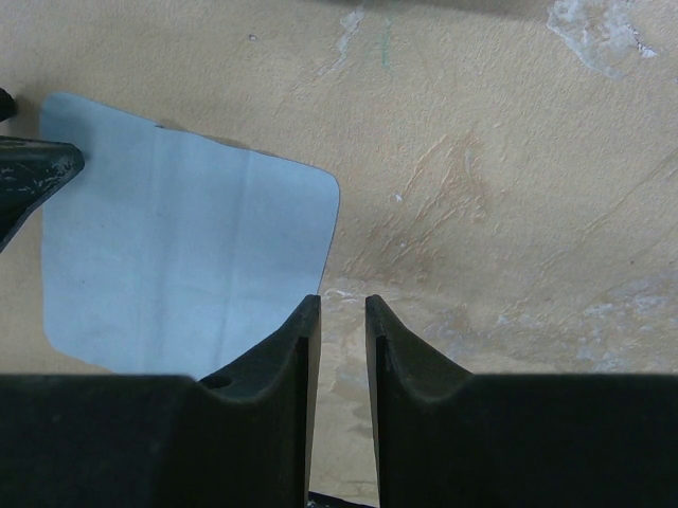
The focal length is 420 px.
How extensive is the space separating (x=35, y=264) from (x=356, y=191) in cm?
16.3

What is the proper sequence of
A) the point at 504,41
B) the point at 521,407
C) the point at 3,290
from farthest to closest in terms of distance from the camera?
1. the point at 3,290
2. the point at 504,41
3. the point at 521,407

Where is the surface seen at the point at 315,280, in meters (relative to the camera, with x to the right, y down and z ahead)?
(-0.014, 0.009, 0.184)

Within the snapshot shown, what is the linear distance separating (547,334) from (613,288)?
0.106 feet

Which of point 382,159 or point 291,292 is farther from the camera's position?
point 291,292

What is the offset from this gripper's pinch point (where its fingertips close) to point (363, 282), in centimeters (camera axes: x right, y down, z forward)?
(0.9, -0.6, 3.2)

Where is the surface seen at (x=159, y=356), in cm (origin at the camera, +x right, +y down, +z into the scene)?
(-9.6, 5.0, 21.3)

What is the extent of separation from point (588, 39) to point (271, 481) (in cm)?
15.9

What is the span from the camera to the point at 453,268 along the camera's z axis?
17.3cm

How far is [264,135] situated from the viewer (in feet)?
0.536

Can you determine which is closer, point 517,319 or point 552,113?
point 552,113

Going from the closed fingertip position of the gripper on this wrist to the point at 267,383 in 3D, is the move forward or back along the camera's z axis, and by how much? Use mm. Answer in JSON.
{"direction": "back", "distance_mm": 77}

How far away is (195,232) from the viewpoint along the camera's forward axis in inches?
7.22

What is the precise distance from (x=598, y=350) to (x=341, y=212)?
4.95 inches

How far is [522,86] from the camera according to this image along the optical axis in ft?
0.475

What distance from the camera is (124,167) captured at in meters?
0.176

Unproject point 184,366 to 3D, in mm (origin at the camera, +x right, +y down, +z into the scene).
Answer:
(-83, 55, 213)

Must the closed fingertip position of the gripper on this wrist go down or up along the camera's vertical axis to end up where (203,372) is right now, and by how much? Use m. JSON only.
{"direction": "down", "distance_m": 0.042}

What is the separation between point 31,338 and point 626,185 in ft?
0.951

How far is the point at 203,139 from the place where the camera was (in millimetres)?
167

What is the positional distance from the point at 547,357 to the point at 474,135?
0.337 feet

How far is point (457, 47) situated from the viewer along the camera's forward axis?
143 millimetres

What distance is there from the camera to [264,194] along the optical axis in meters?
0.172

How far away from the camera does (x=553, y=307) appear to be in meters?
0.174

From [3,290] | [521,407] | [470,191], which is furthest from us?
[3,290]

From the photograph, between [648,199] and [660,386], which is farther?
[648,199]

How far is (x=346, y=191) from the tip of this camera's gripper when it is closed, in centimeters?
4.7
